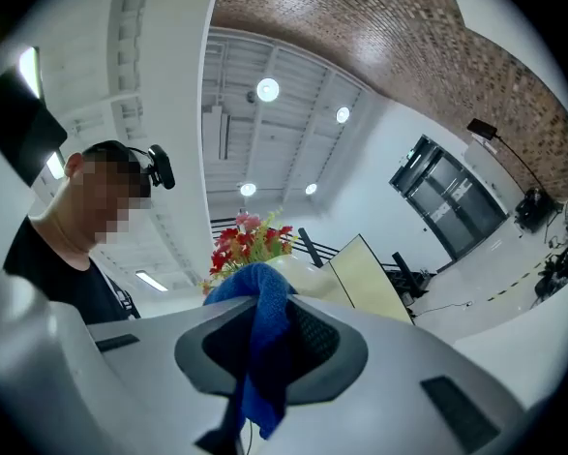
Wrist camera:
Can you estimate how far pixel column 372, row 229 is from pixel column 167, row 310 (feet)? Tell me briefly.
It's about 22.9 feet.
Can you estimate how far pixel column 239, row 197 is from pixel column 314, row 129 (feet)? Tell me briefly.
It's about 13.4 feet.
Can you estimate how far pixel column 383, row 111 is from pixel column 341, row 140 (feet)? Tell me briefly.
It's about 6.7 feet.
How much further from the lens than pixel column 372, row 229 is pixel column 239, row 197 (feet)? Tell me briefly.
Close to 3.4 feet.
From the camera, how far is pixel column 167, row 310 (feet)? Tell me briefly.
I'd estimate 9.8 feet.
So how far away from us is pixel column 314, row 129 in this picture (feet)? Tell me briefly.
15.7 feet.
